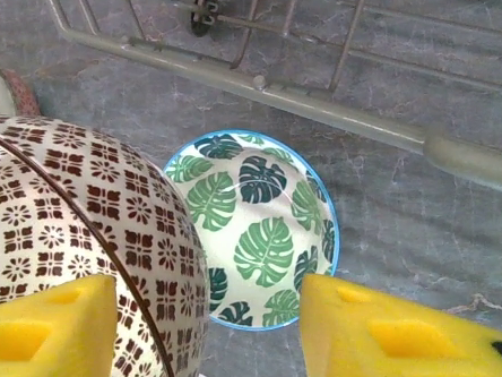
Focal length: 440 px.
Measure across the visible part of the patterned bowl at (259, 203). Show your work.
True span ≈ 12.1 cm
Opposite edges: (230, 130), (291, 322)
Apparent span = sqrt((291 - 230)^2 + (322 - 130)^2) = 201 px
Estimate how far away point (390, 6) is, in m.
0.278
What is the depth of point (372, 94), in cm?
28.4
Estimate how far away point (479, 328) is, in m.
0.068
